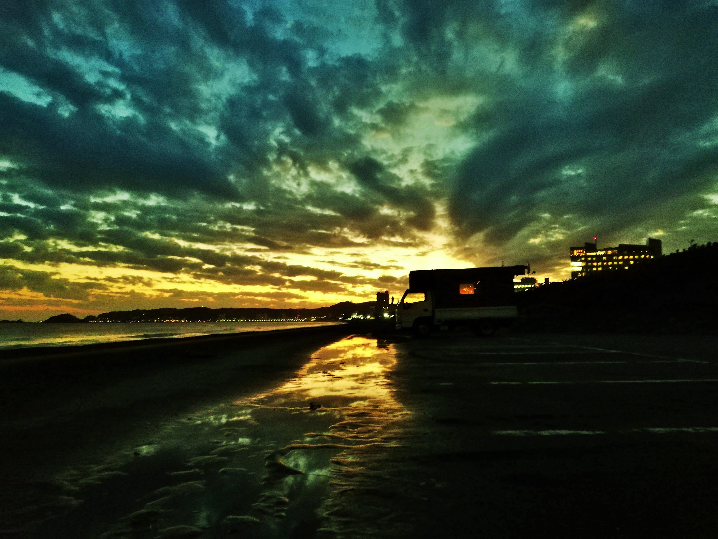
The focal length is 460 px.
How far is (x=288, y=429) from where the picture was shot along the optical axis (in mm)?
5758

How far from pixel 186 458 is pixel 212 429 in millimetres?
1304

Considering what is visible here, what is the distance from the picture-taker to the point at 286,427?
19.2 ft

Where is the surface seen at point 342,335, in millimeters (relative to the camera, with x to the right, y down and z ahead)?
(-1283, 5193, 36219)

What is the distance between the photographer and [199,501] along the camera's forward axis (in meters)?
3.41

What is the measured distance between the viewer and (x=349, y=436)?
17.5 ft

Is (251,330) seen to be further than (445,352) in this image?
Yes

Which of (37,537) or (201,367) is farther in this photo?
(201,367)

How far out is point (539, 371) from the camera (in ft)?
35.9

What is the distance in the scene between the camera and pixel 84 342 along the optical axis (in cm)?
3578

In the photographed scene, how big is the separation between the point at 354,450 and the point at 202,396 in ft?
15.4

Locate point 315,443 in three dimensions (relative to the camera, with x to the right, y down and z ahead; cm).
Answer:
(-49, 193, 507)

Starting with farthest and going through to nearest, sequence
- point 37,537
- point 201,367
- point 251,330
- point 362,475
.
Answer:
point 251,330
point 201,367
point 362,475
point 37,537

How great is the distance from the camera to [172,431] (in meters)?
5.76

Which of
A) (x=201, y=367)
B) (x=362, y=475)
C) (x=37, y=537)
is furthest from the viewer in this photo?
(x=201, y=367)

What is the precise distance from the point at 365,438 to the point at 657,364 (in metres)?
9.98

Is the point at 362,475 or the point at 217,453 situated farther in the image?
the point at 217,453

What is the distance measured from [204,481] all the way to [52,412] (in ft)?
16.1

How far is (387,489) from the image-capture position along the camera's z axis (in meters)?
3.59

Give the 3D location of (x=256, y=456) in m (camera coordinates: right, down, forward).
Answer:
(-1.04, 1.88, 4.61)

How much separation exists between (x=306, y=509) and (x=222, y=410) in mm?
4233

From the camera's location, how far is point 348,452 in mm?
4680

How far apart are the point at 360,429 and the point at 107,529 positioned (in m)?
3.20
